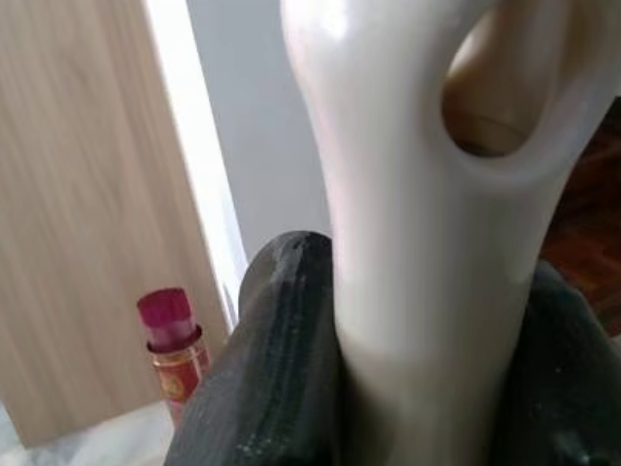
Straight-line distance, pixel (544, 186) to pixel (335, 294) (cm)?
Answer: About 2.4 centimeters, straight-line.
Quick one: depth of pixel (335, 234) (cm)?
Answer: Its depth is about 6.3 centimeters.
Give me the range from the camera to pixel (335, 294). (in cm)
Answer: Somewhere near 6.7 centimeters.
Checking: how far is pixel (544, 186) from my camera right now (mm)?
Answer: Somewhere near 59 millimeters.
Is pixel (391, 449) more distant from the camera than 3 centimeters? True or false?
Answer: True.
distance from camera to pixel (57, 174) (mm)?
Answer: About 1095 millimeters from the camera.
